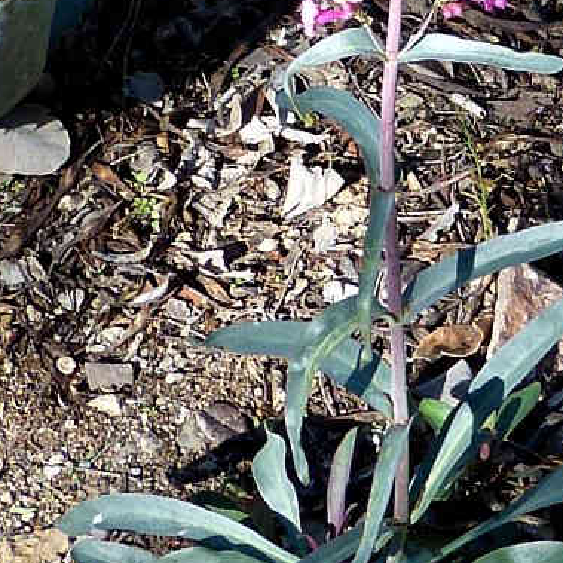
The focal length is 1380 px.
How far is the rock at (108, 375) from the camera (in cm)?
240.4
